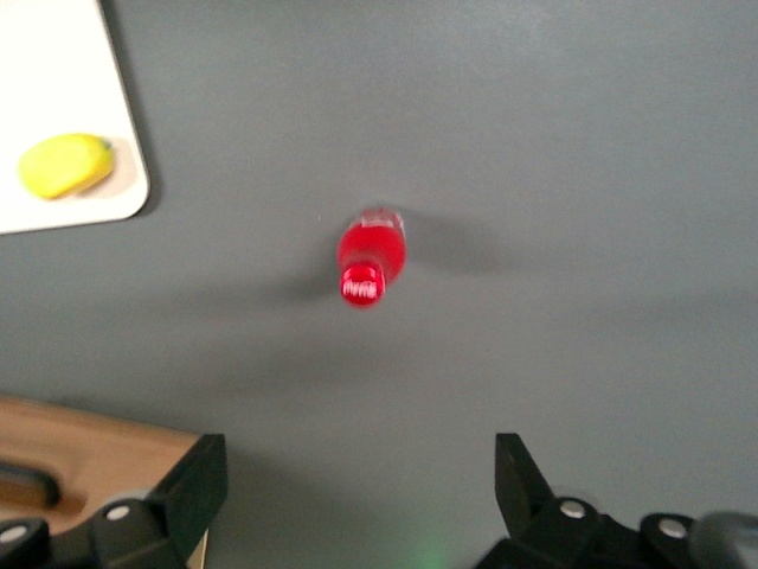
What translation vector, in cm, points from the camera to the bottle? Axes: x right, y down, z forward.
(-0.9, -1.7, 29.0)

Tell me where the lemon is, measured from the fingertips: x, y, z in cm, camera axes x right, y down, z forward.
(-26.7, -15.7, 23.8)

